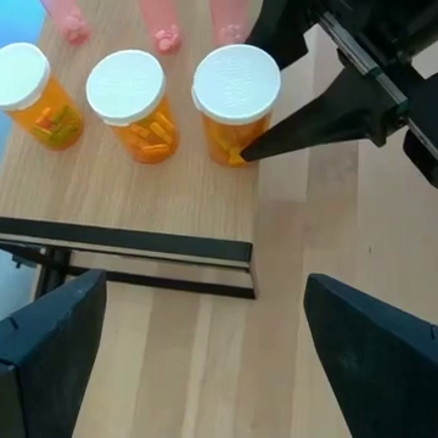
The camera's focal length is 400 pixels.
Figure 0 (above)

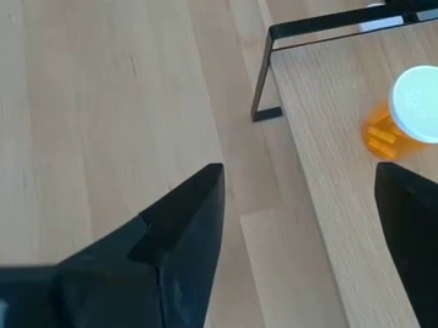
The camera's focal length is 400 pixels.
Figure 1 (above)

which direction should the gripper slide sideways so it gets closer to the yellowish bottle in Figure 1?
Right
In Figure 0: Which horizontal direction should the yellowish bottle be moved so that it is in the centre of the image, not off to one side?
Right
